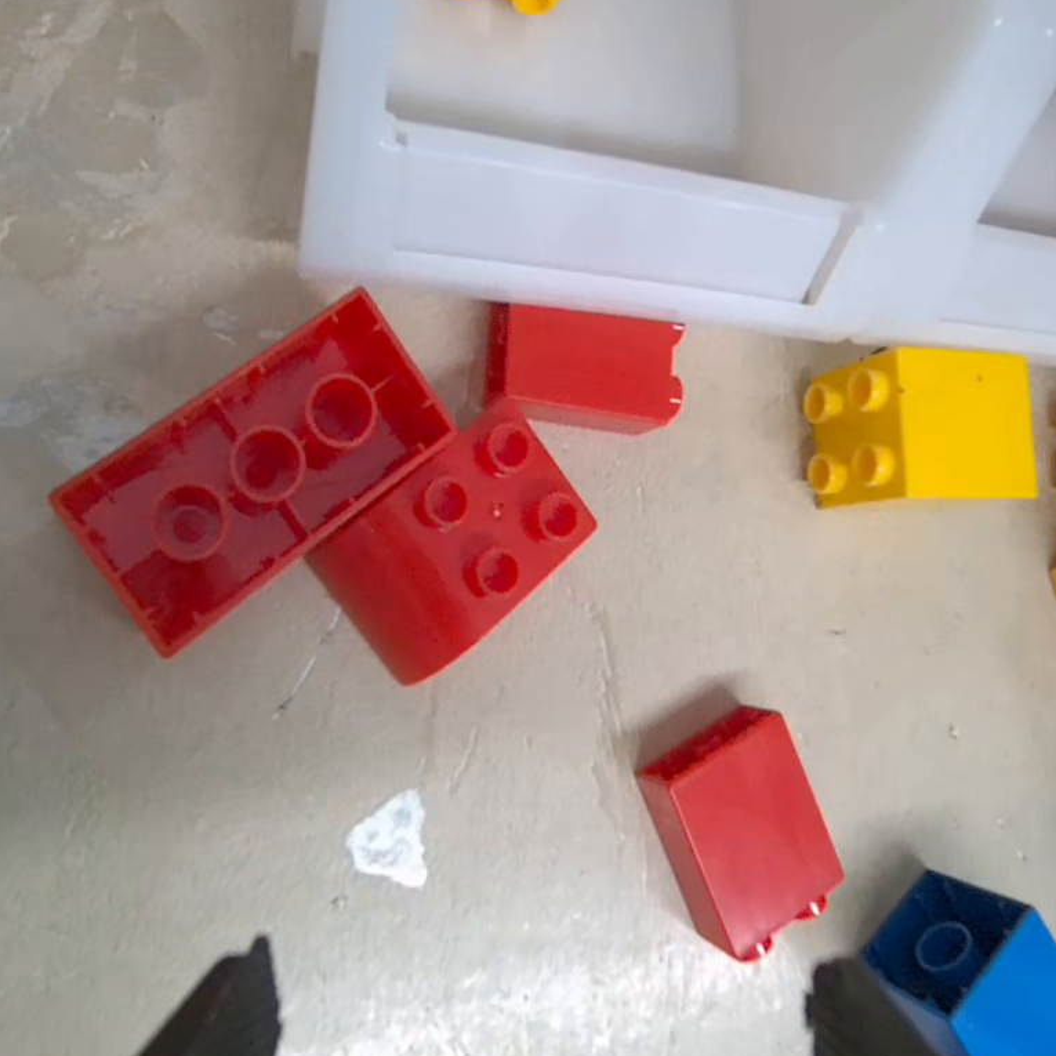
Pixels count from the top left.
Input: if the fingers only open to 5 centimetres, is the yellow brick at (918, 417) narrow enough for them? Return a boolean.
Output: True
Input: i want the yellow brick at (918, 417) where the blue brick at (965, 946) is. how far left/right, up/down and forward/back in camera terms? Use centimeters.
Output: Right 1.1 centimetres, down 10.9 centimetres and forward 0.0 centimetres
